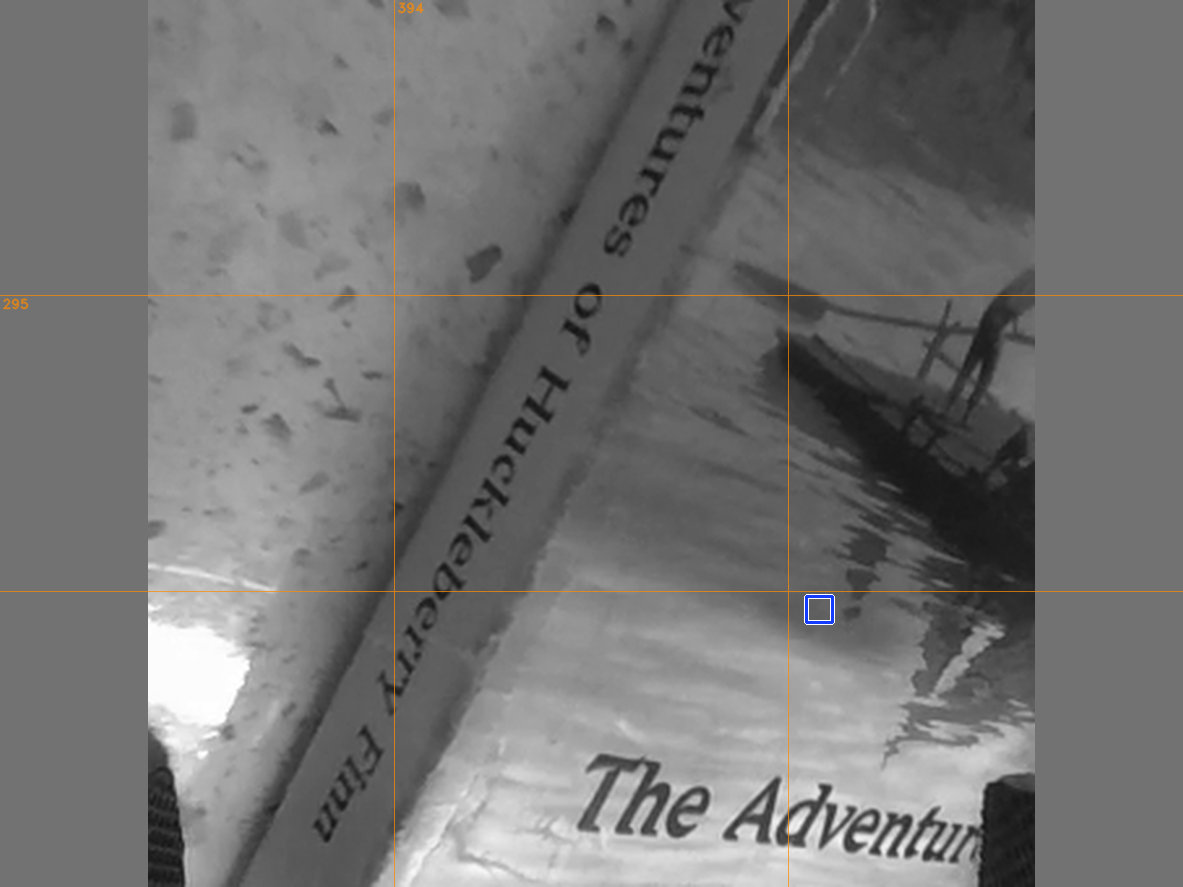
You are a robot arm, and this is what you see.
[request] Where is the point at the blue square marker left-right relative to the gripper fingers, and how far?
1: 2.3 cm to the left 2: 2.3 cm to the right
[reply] 2
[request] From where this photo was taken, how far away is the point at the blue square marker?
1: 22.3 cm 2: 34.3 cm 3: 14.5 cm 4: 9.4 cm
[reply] 4
